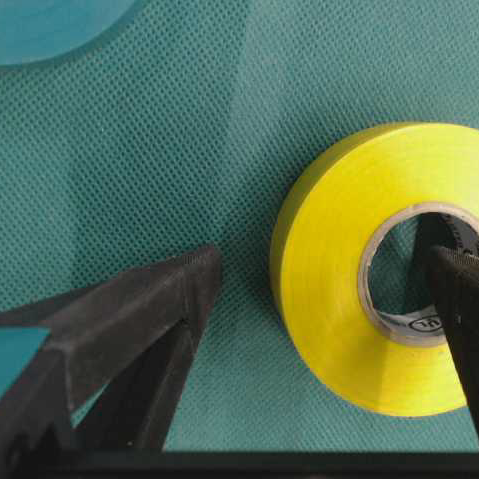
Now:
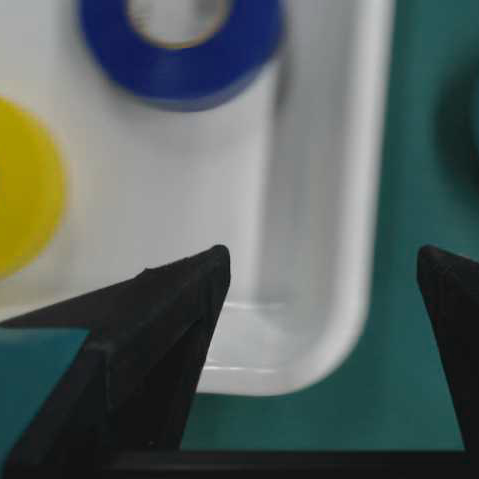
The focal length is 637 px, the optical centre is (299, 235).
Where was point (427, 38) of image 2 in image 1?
out of view
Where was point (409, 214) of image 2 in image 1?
out of view
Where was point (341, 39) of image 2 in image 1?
out of view
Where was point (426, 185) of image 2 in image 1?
out of view
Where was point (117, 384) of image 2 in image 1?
on the gripper
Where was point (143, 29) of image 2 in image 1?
out of view
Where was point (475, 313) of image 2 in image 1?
on the gripper
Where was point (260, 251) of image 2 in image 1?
out of view
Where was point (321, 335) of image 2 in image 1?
out of view
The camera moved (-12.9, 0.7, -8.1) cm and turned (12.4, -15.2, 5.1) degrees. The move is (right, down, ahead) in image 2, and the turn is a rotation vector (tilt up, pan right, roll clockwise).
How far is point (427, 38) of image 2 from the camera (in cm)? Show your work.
In image 1: out of view, so can't triangulate
Depth by eye ≈ 24.7 cm
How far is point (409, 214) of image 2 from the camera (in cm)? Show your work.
In image 1: out of view, so can't triangulate
Depth by eye ≈ 24.6 cm
